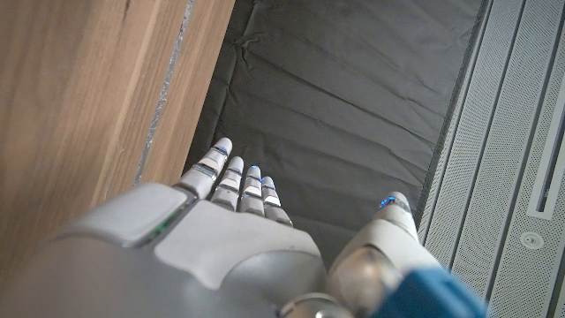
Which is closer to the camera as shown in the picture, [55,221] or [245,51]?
[55,221]

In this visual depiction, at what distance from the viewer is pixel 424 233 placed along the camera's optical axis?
1.439 metres

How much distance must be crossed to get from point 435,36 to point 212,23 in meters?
0.764

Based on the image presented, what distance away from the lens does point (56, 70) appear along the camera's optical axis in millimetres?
133

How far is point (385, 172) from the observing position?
2.253 feet

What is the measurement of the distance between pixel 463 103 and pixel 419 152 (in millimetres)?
1158

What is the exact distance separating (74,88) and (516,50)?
78.95 inches

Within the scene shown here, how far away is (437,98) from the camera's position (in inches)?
28.42

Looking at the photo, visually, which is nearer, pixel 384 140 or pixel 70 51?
pixel 70 51

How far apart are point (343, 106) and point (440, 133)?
404 mm

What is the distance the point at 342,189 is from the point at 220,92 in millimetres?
464

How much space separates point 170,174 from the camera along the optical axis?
1.473ft

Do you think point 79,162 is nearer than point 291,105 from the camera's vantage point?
Yes

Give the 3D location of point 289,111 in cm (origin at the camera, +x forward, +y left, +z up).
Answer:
(60.1, -1.0, 15.3)

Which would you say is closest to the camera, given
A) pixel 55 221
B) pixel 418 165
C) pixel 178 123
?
pixel 55 221

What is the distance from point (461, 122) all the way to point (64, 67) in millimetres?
1928

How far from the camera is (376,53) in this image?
2.155 ft

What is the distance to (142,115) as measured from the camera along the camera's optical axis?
0.844 ft

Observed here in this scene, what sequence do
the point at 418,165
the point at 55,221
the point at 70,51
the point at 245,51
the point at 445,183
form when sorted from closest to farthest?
1. the point at 70,51
2. the point at 55,221
3. the point at 245,51
4. the point at 418,165
5. the point at 445,183

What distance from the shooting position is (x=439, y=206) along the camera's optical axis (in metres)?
1.397

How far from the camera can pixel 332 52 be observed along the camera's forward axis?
0.623m

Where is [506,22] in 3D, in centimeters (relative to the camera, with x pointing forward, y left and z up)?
(132.3, -147.3, 88.6)

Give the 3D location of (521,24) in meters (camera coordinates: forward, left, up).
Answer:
(1.239, -1.473, 0.819)
